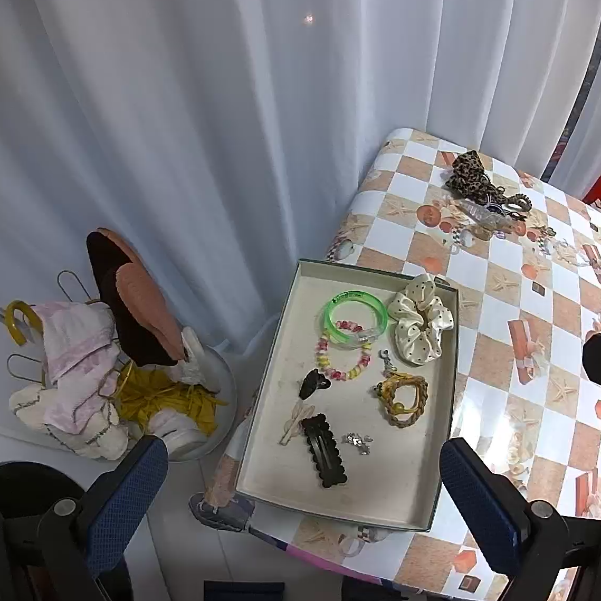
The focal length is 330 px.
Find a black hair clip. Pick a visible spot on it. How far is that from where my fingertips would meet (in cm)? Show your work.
Where the fingertips would meet: pixel (301, 428), depth ≈ 13.1 cm
Black hair clip: pixel (317, 430), depth ≈ 34.8 cm
Ahead = object depth - fingertip depth = 34.8 - 13.1 = 21.7 cm
Right of the fingertips ≈ 1.7 cm
Down from the fingertips ≈ 6.0 cm
Straight-line distance = √(ahead² + right² + down²) = √(21.7² + 1.7² + 6.0²) = 22.6 cm
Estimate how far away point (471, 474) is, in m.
0.09
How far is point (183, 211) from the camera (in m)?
0.51
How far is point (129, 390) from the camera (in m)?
0.88
